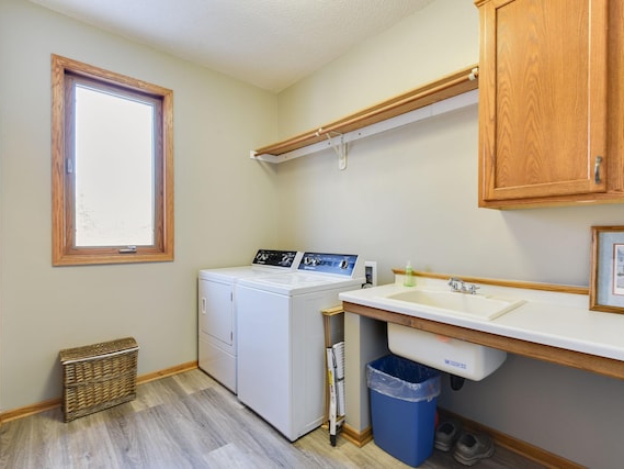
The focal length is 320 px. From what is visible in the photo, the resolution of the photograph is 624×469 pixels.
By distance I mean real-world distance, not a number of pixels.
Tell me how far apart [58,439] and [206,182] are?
1.96m

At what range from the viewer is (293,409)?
178 cm

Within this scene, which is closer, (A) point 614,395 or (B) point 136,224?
(A) point 614,395

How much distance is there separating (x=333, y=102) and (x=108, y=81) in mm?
1713

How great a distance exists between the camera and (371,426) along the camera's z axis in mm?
1799

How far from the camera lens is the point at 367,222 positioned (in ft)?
7.88

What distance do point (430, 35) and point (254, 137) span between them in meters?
1.78

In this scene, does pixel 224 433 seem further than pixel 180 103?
No

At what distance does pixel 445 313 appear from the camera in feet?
4.42

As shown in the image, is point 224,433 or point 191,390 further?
point 191,390

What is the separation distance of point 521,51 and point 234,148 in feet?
7.68

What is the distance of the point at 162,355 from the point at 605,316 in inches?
112

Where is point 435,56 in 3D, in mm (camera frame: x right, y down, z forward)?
(781, -1118, 1985)

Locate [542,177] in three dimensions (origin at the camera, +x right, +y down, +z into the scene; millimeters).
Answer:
(954, -236, 1290)

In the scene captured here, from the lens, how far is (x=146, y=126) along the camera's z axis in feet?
8.72

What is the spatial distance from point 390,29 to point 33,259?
2861 millimetres

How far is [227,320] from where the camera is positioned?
7.72 ft

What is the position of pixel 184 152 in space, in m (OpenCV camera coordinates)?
(-1.07, -0.69, 2.74)

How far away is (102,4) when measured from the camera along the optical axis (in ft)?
6.85

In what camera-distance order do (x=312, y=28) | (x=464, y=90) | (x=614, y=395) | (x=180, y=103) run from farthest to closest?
(x=180, y=103)
(x=312, y=28)
(x=464, y=90)
(x=614, y=395)

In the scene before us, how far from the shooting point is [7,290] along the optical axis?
6.68 ft

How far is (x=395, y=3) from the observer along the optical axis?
202 cm

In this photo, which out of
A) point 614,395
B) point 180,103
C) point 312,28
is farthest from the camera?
point 180,103
